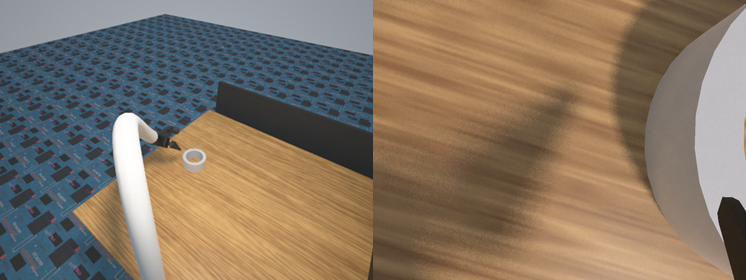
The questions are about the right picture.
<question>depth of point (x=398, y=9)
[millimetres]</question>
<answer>That's 156 millimetres.</answer>
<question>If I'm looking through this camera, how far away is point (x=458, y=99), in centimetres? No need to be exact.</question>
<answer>Looks like 16 centimetres.</answer>
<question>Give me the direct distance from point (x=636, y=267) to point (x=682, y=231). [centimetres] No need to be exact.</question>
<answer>2 centimetres</answer>
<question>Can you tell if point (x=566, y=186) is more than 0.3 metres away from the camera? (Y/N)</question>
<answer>N</answer>
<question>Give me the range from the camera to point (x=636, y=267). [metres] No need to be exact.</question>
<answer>Somewhere near 0.16 metres.</answer>
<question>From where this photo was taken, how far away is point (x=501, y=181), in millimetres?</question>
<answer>Roughly 156 millimetres.</answer>
